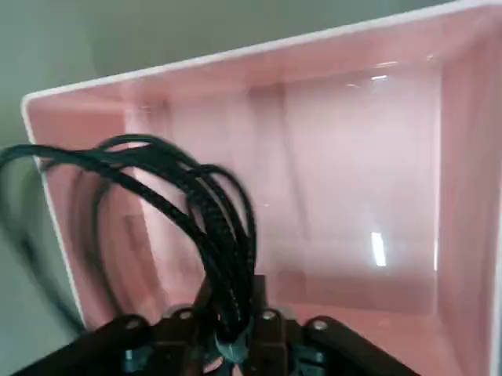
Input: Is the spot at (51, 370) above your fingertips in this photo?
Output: No.
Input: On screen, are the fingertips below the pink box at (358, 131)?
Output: Yes.
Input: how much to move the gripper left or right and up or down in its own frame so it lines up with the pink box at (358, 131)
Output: Right 9.6 cm, then up 8.9 cm.
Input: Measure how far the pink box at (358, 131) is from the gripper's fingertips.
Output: 17.3 cm.
